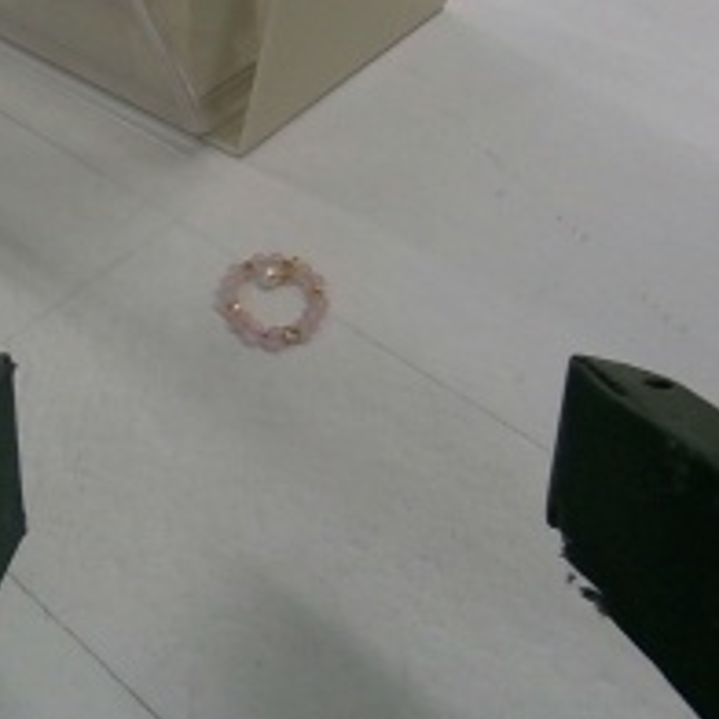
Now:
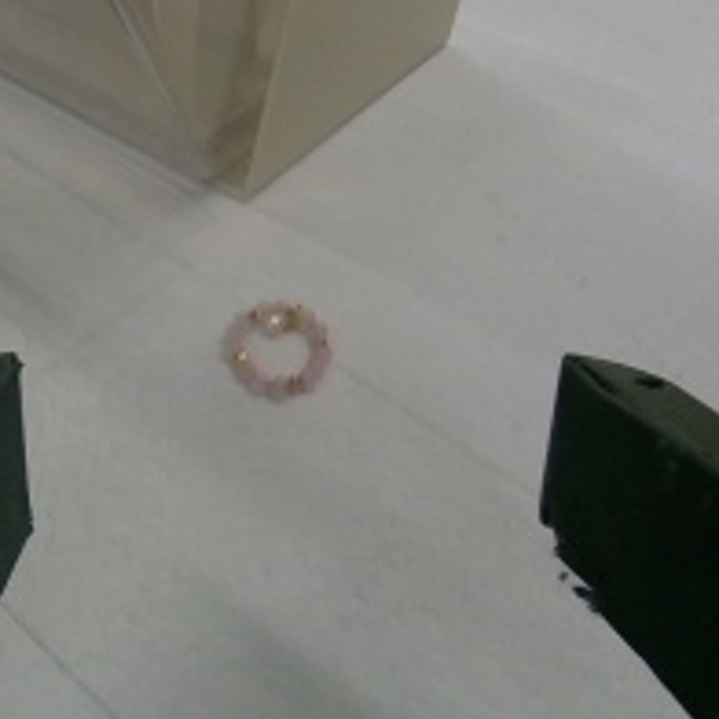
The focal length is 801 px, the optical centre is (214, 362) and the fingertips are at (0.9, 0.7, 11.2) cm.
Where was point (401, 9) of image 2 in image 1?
out of view
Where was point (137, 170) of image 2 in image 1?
[129, 128]
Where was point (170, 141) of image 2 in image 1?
[163, 97]
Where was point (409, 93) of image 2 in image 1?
[405, 56]
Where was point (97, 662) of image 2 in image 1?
[86, 609]
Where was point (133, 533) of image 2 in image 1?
[124, 481]
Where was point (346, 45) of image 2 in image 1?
[342, 3]
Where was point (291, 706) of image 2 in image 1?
[288, 653]
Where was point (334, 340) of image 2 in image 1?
[330, 292]
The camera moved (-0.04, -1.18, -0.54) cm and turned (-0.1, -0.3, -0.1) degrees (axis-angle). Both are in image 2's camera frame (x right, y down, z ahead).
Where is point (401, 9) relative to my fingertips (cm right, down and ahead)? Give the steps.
In image 1: out of view, so can't triangulate
Estimated depth ≈ 25.1 cm
Right of the camera = (x − centre x) × depth / focal length = (401 − 214) × 25.1 / 801 = 5.9 cm
Down from the camera = (y − centre y) × depth / focal length = (9 − 362) × 25.1 / 801 = -11.1 cm
Offset = (right, down, depth) − fingertips = (5.9, -11.1, 25.1) − (0.9, 0.7, 11.2) = (5.0, -11.8, 13.9) cm
Would closing now pinch that exact spot? no
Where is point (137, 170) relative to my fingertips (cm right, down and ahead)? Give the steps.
In image 1: (129, 128)
Lens distortion: small
With the camera's turn undone = (129, 128) rotated by (0.1, 0.3, 0.1) degrees = (134, 126)
Disparity in y = 126 − 170 = -44 px
Pixels from centre = 126 − 362 = -236 px
Depth = (focal length × move down − pixels from centre × move ahead) / disparity = (801 × (-1.18) − (-236) × (-0.54)) / (-44) = (-945.18 − 127.44) / (-44) = -1072.62 / (-44) = 24.4 cm
Right of the camera = (x − centre x) × depth / focal length = (137 − 214) × 24.4 / 801 = -2.3 cm
Down from the camera = (y − centre y) × depth / focal length = (170 − 362) × 24.4 / 801 = -5.8 cm
Offset = (right, down, depth) − fingertips = (-2.3, -5.8, 24.4) − (0.9, 0.7, 11.2) = (-3.2, -6.5, 13.2) cm
Would closing now pinch that exact spot? no
